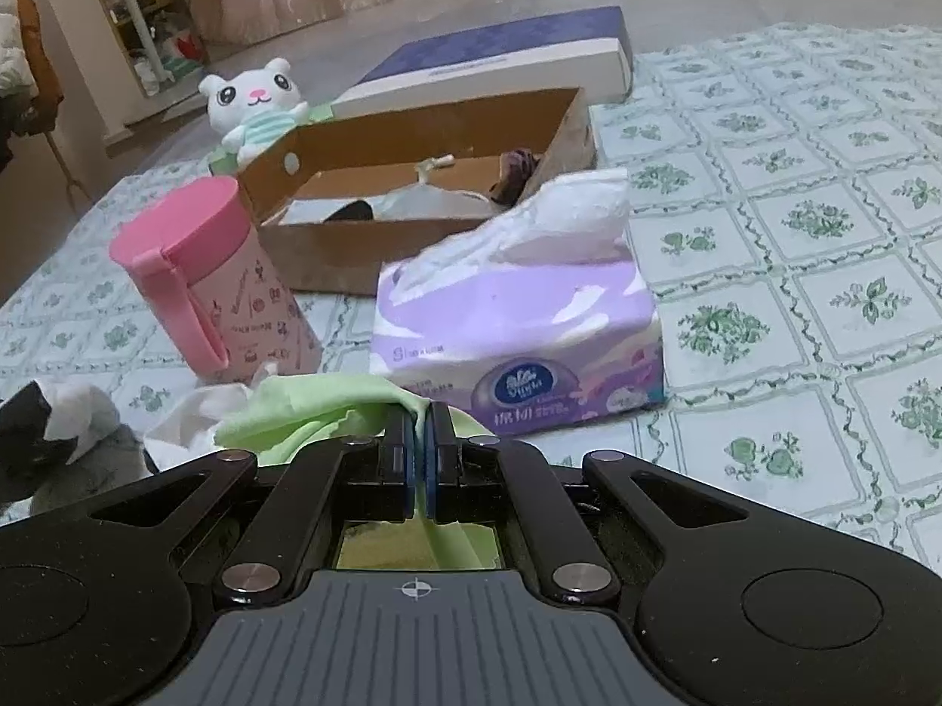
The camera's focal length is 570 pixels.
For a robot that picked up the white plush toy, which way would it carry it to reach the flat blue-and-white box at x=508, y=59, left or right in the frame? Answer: right
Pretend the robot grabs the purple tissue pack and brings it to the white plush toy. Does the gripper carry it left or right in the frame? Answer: left
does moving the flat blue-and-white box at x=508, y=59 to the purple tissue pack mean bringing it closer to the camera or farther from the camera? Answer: closer
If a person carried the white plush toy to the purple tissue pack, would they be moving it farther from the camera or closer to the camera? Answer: closer
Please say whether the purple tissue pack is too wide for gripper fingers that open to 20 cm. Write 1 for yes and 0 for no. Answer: 0
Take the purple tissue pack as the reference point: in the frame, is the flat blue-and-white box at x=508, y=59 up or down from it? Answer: up
